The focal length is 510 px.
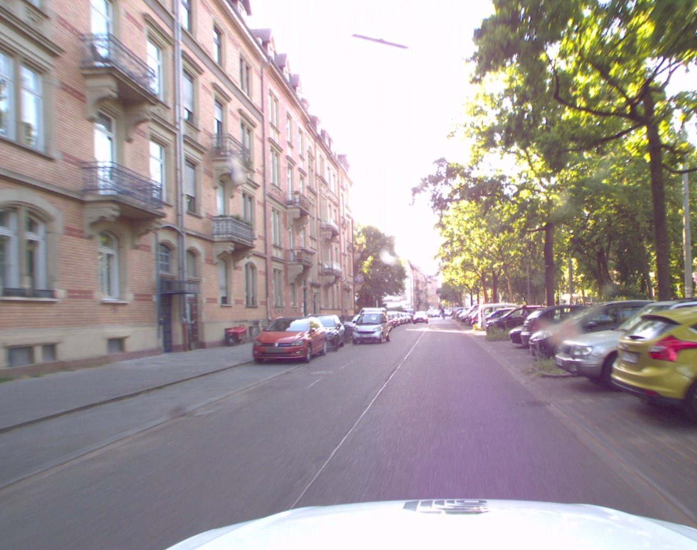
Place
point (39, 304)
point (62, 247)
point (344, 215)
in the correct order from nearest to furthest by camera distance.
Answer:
point (39, 304), point (62, 247), point (344, 215)

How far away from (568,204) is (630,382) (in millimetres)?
14759

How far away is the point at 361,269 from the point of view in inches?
2407

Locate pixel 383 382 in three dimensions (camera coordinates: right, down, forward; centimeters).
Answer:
(82, 228, 1091)

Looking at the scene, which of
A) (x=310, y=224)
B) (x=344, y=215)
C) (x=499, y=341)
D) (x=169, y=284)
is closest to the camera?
(x=169, y=284)

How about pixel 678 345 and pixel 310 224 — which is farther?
pixel 310 224

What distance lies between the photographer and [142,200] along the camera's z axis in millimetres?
17231

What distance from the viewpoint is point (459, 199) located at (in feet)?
78.1

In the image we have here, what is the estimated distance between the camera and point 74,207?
1564cm

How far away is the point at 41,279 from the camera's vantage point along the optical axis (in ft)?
48.0

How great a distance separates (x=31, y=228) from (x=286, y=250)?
2009 centimetres

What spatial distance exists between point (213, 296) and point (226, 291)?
6.26 feet

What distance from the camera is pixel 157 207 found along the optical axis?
18.0m

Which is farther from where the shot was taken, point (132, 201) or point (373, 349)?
point (373, 349)

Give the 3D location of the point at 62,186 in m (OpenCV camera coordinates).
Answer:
(-7.34, -2.27, 15.36)

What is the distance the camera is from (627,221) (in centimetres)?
3156

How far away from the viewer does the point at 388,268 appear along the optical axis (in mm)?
72363

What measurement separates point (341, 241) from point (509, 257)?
18979mm

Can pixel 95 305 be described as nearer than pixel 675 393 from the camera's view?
No

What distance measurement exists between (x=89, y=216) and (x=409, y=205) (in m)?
13.5

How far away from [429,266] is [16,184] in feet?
162

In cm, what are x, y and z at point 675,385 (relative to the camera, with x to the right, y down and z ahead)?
(395, 131, 553)

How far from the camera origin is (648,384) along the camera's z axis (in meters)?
5.70
